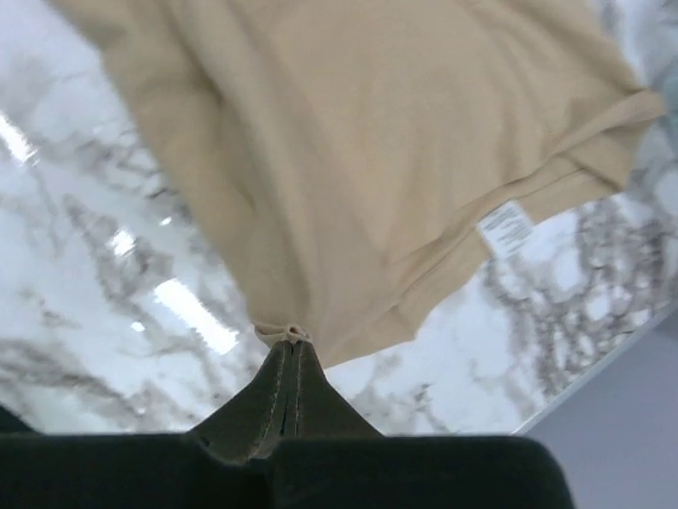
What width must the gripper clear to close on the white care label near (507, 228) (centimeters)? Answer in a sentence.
Side to side, the width of the white care label near (507, 228) is about 3.3 centimeters.
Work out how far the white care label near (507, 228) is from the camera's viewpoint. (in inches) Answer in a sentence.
Measured from the camera, the white care label near (507, 228) is 11.9 inches away.
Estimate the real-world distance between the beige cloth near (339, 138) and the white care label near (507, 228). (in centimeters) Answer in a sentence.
The real-world distance between the beige cloth near (339, 138) and the white care label near (507, 228) is approximately 12.5 centimeters.
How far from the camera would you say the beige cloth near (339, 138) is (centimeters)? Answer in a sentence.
Looking through the camera, the beige cloth near (339, 138) is about 26.4 centimeters away.
